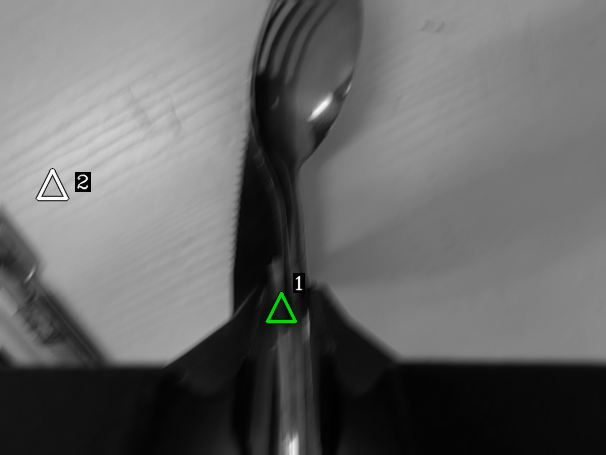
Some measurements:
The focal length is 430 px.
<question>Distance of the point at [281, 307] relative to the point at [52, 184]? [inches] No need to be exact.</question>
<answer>It comes to 4 inches.</answer>
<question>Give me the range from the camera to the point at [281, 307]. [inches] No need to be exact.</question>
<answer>Approximately 6 inches.</answer>
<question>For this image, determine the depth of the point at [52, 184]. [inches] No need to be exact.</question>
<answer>Depth: 6 inches.</answer>
